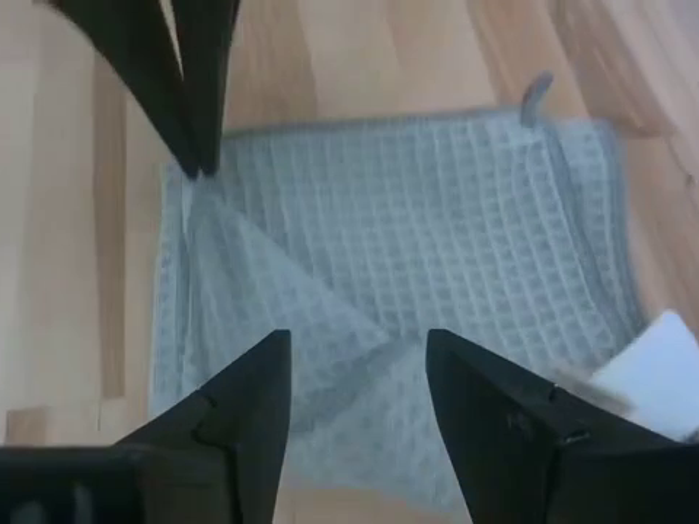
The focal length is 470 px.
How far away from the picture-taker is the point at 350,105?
22.6 centimetres

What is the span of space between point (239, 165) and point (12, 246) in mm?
100

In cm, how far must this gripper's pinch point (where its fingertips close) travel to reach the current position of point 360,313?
7.6

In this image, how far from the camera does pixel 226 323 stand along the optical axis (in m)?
0.181

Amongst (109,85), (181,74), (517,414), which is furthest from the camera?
(109,85)

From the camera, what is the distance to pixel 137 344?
0.178m

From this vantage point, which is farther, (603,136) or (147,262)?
(603,136)

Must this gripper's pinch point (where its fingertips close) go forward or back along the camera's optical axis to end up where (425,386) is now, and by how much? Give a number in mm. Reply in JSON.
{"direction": "forward", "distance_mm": 66}

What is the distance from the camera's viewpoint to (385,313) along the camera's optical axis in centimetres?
19.0

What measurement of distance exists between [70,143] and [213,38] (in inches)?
4.20

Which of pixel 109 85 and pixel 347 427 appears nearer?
pixel 347 427

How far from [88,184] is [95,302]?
2.15 inches

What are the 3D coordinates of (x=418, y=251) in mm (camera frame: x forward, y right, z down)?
(203, 29, -5)

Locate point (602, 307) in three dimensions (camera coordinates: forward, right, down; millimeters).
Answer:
(196, 100, 18)

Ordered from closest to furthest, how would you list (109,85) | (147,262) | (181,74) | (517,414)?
(517,414), (181,74), (147,262), (109,85)

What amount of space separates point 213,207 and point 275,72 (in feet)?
0.262

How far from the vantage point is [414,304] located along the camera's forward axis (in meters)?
0.193

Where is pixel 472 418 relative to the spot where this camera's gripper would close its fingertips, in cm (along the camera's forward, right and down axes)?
(-2.4, 2.0, 0.9)

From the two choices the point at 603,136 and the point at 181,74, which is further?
the point at 603,136

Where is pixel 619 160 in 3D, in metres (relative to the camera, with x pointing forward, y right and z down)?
(0.227, 0.124, -0.047)

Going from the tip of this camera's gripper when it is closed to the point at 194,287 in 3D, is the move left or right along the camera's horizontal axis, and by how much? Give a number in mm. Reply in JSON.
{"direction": "left", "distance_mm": 64}

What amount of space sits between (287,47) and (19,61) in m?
0.131

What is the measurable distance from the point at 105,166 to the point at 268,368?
6.51 inches

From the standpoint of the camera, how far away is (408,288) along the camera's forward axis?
196mm

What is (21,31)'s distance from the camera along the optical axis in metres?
0.224

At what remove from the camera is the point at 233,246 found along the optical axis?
0.622ft

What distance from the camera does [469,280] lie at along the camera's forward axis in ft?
0.657
